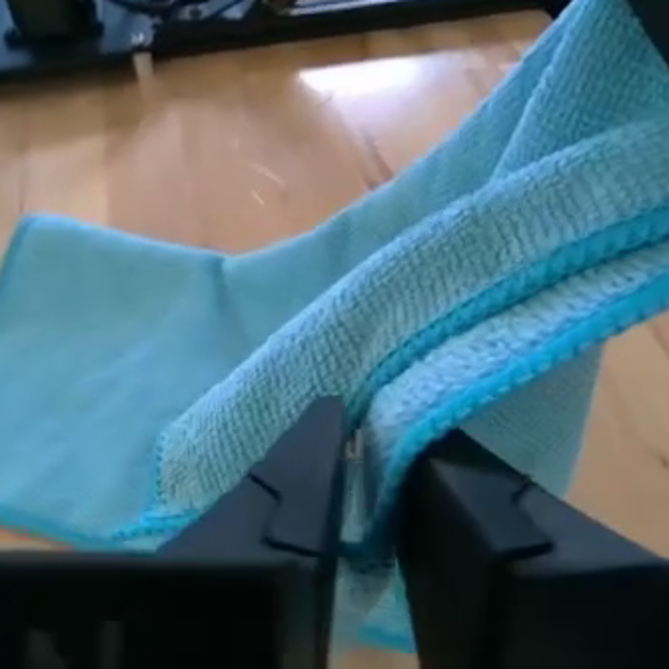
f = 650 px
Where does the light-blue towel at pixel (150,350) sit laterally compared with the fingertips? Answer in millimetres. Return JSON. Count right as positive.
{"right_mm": -80}

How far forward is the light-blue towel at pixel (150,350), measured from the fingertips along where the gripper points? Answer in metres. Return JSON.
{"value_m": 0.169}

